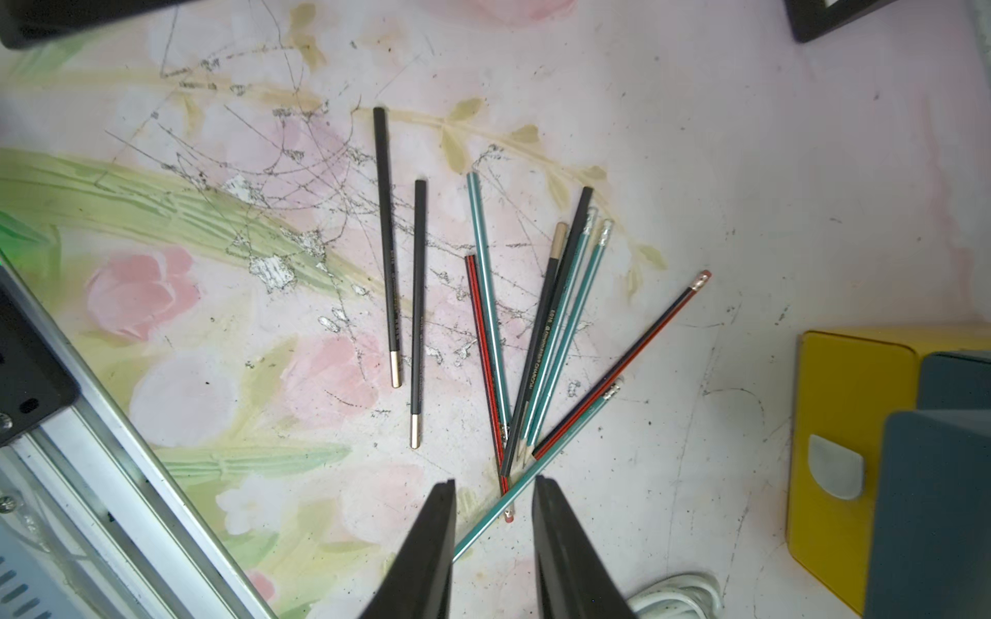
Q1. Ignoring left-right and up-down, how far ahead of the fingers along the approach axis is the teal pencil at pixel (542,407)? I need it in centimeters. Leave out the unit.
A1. 13.8

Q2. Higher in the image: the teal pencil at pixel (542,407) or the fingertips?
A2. the teal pencil at pixel (542,407)

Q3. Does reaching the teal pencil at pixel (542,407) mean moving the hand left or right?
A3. right

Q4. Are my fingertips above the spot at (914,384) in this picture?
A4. no

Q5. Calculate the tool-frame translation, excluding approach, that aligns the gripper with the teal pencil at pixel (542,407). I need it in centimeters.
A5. right 3.7 and down 9.4

